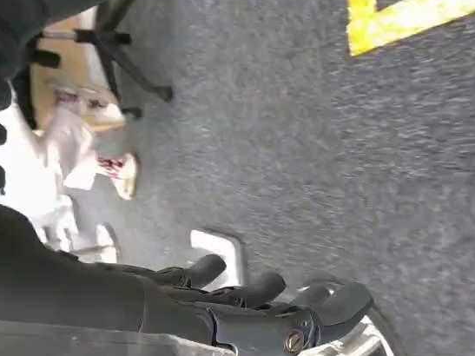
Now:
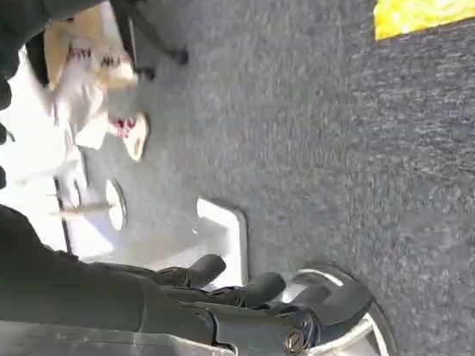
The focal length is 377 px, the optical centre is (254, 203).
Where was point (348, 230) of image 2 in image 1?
[344, 242]
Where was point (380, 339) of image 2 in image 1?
[389, 353]
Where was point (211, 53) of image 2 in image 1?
[195, 87]
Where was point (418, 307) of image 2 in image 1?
[422, 312]
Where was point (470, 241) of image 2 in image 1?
[465, 238]
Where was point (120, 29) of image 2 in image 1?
[106, 74]
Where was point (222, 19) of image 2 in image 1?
[204, 53]
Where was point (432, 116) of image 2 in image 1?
[414, 121]
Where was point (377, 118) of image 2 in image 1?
[361, 129]
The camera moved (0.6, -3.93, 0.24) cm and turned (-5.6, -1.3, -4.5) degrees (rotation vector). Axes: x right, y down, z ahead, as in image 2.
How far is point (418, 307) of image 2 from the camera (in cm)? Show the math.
Match in image 1: (422, 312)
Lens distortion: small
With the camera's turn undone = (422, 312) rotated by (5.6, 1.3, 4.5) degrees = (420, 287)
Parallax in y = 287 − 307 = -20 px
Pixels from centre = 287 − 203 = 84 px
Depth = (focal length × move down − pixels from centre × move ahead) / parallax = (377 × (-3.93) − 84 × 0.24) / (-20) = (-1481.61 − 20.16) / (-20) = -1501.77 / (-20) = 75.1 cm
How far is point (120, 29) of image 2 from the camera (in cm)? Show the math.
Match in image 1: (106, 74)
Lens distortion: small
With the camera's turn undone = (106, 74) rotated by (5.6, 1.3, 4.5) degrees = (122, 21)
Parallax in y = 21 − 29 = -8 px, too small to triangulate
Depth ≈ 172.5 cm
